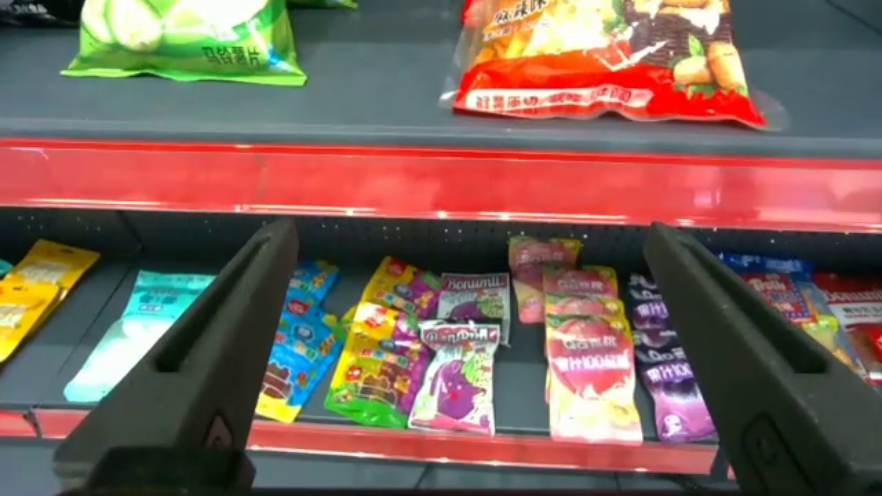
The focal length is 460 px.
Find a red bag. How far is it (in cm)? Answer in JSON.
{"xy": [580, 59], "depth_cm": 25.7}
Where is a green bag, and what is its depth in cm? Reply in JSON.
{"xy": [185, 40], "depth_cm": 29.1}
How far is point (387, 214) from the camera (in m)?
0.262
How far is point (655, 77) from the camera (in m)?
0.257
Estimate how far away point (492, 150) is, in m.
0.250
